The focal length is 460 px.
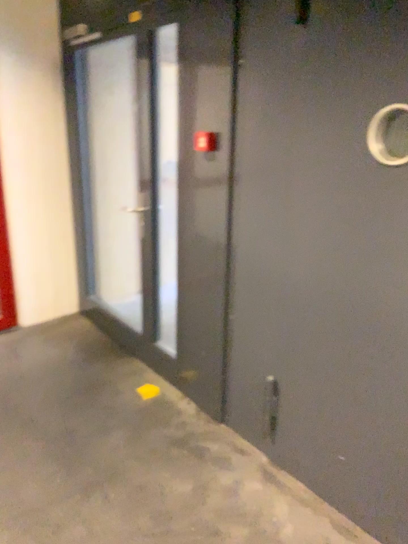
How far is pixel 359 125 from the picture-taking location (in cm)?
160

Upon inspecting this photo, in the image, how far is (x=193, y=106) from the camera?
2307 millimetres

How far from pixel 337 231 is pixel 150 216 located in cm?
140

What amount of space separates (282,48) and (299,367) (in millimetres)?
1336

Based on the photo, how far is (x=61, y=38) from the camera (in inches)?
130

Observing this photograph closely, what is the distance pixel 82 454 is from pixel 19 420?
1.56 feet

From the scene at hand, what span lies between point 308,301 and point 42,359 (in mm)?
1975

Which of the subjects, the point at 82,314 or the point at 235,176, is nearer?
the point at 235,176

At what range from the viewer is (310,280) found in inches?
74.9

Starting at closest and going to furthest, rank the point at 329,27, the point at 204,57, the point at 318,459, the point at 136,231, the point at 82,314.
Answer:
the point at 329,27
the point at 318,459
the point at 204,57
the point at 82,314
the point at 136,231

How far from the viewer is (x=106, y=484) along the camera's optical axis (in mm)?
2064

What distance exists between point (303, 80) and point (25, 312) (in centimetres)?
280

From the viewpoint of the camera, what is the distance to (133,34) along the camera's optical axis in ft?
9.45

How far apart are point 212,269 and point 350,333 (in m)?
0.85

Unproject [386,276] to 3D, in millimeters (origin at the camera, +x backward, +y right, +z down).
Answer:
(-1608, 644, 36)

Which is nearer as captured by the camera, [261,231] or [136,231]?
[261,231]

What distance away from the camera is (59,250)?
12.2ft

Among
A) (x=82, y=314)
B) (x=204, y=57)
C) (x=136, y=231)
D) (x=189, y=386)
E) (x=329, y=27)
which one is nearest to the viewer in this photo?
(x=329, y=27)

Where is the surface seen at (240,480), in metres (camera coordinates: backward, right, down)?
(-2.11, 0.17, 0.98)

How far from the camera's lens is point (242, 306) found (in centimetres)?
228

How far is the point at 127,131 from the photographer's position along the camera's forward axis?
379cm

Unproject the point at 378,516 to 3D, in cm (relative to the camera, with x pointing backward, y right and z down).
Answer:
(-181, 69, 99)

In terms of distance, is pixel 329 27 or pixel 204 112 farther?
pixel 204 112
